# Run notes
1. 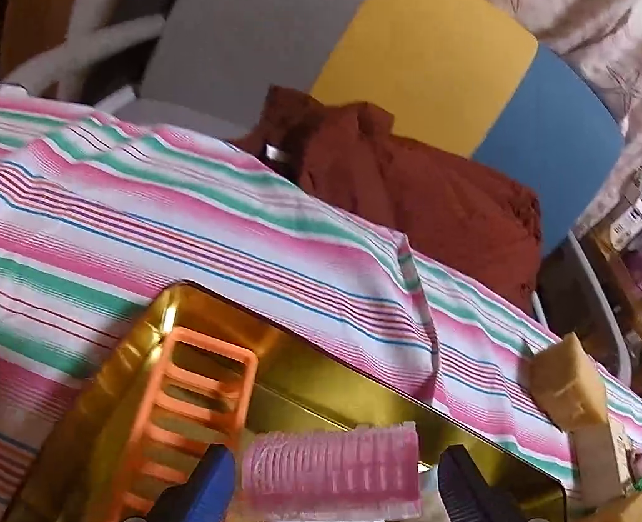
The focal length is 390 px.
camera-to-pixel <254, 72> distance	29.5 in
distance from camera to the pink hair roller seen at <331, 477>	4.4 in
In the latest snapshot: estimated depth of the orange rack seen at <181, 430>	6.4 in
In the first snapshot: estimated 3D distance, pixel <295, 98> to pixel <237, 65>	5.8 in
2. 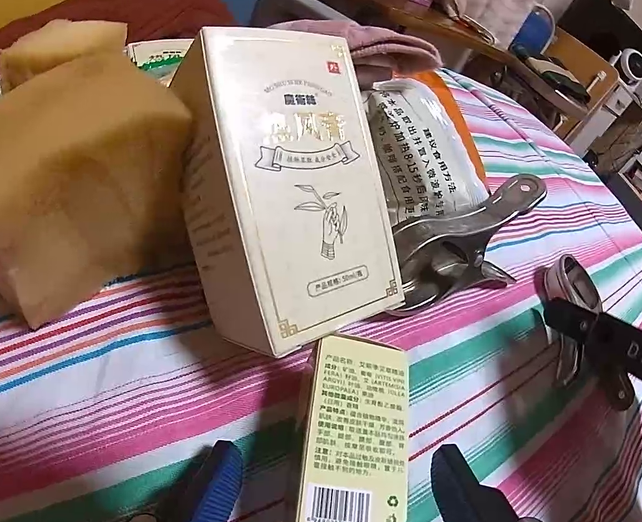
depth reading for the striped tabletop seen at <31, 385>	4.0 in
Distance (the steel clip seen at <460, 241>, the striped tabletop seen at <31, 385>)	7.0 in
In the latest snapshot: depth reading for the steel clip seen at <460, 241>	6.2 in
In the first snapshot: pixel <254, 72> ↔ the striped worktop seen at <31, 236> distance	26.2 in
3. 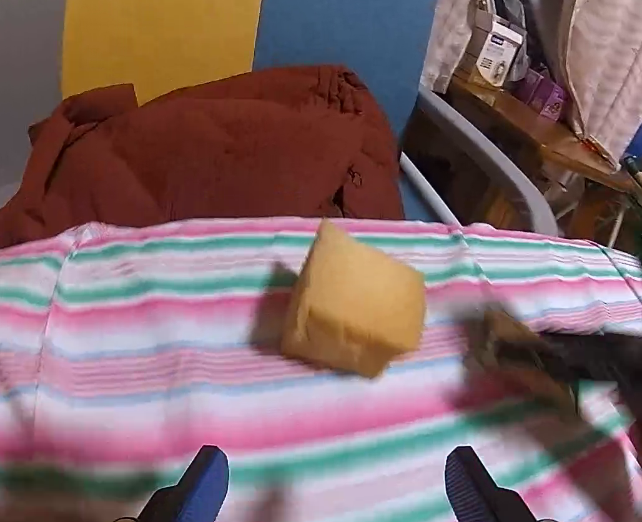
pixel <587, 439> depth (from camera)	9.1 in
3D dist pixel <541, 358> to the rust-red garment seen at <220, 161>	16.8 in
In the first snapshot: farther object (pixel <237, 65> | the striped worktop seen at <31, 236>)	Pixel <237, 65>
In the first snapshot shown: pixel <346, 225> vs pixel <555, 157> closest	Pixel <346, 225>
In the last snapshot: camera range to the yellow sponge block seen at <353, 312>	7.9 in
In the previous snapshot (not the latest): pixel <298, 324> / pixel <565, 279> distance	7.9 in
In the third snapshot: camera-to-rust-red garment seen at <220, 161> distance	19.0 in
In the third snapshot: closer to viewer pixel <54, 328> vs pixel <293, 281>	Pixel <54, 328>
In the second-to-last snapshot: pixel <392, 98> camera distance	6.4 in
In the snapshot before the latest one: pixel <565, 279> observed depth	8.5 in
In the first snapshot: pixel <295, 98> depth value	29.7 in
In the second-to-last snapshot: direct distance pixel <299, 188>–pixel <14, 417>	4.7 in
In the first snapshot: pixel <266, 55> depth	28.7 in
